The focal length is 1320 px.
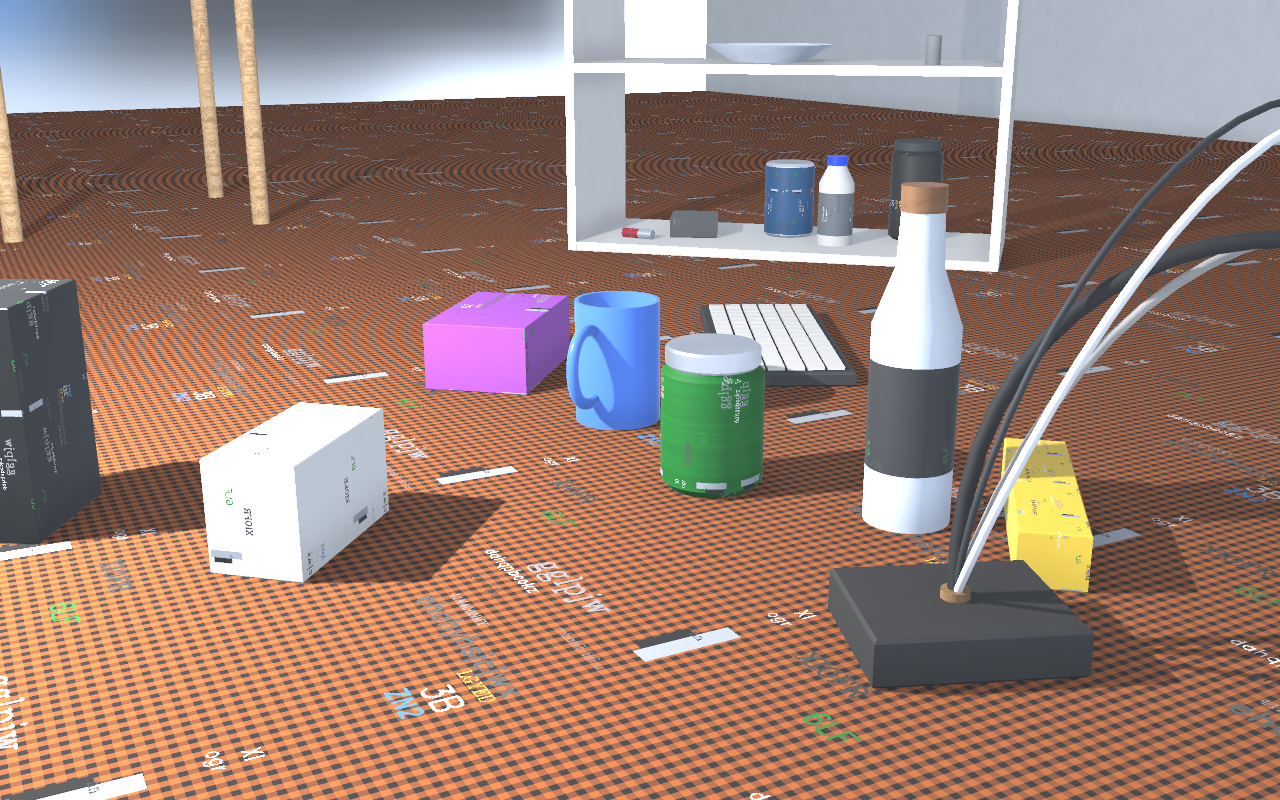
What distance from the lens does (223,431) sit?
111.0cm

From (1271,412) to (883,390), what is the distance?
0.488 metres

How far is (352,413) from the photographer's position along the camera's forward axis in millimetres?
897

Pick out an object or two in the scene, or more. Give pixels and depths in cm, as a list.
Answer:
- box (496, 342): 120.5 cm
- jar (712, 415): 93.1 cm

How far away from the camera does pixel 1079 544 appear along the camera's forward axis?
2.593 ft

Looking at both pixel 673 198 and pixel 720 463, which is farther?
pixel 673 198

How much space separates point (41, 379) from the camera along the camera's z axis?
0.873m

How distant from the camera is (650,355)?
43.57 inches

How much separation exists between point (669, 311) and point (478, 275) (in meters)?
0.338

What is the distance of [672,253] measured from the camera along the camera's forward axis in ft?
6.285

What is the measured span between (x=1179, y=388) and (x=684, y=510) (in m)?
0.568

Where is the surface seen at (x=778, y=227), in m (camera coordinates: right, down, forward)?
(0.209, -0.260, 1.981)

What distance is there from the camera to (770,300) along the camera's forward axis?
63.52 inches

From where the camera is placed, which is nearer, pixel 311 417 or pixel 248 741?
pixel 248 741

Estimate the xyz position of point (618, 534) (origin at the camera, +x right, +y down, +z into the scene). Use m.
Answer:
(-0.015, 0.091, 0.889)

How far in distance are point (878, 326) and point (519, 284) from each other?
0.905 metres

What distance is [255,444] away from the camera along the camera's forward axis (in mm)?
833

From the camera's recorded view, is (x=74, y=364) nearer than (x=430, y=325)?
Yes
